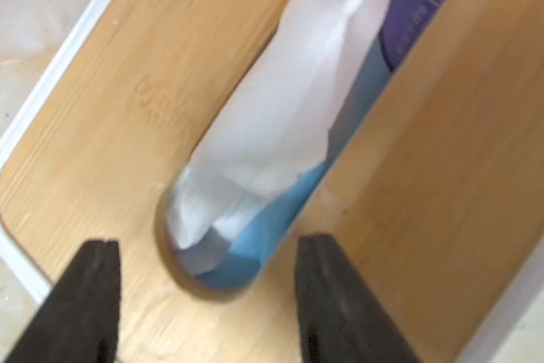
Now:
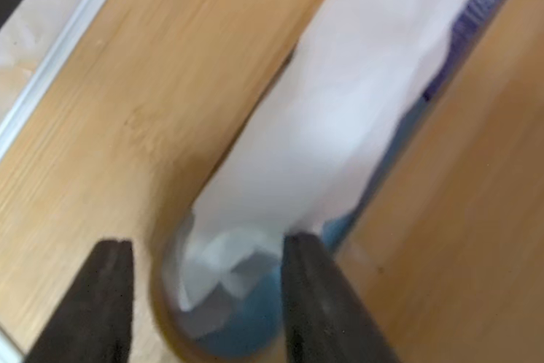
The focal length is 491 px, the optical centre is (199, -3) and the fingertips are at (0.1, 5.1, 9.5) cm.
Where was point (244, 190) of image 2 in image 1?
[230, 143]
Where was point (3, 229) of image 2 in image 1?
[34, 178]
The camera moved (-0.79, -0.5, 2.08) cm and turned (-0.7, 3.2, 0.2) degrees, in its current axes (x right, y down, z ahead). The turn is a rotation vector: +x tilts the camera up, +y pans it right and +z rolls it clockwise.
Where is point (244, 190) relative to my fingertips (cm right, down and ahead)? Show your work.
Same point in image 1: (230, 143)
Lens distortion: small
With the camera's turn undone = (230, 143) rotated by (0.7, -3.2, -0.2) degrees = (203, 136)
Disparity in y = 136 - 190 = -54 px
Pixels from centre = 136 - (-3) = 139 px
Depth = (focal length * move down - pixels from centre * move ahead) / disparity = (491 * (-0.5) - 139 * 2.08) / (-54) = (-245.5 - 289.12) / (-54) = -534.62 / (-54) = 9.9 cm
Right of the camera ≈ 0.9 cm
Down from the camera ≈ 3.6 cm
Offset = (right, down, depth) - fingertips = (0.9, 3.6, 9.9) - (0.1, 5.1, 9.5) = (0.8, -1.5, 0.4) cm
If I closed now, would that point be between the fingertips? maybe
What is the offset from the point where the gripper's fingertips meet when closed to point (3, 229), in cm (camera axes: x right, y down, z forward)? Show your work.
Same point in image 1: (34, 178)
Lens distortion: small
With the camera's turn undone = (34, 178) rotated by (0.7, -3.2, -0.2) degrees = (4, 175)
Disparity in y = 175 - 229 = -54 px
Pixels from centre = 175 - (-3) = 178 px
Depth = (focal length * move down - pixels from centre * move ahead) / disparity = (491 * (-0.5) - 178 * 2.08) / (-54) = (-245.5 - 370.24) / (-54) = -615.74 / (-54) = 11.4 cm
Right of the camera ≈ -4.6 cm
Down from the camera ≈ 5.0 cm
Offset = (right, down, depth) - fingertips = (-4.6, 5.0, 11.4) - (0.1, 5.1, 9.5) = (-4.7, -0.1, 1.9) cm
If I closed now, would that point be between the fingertips? no
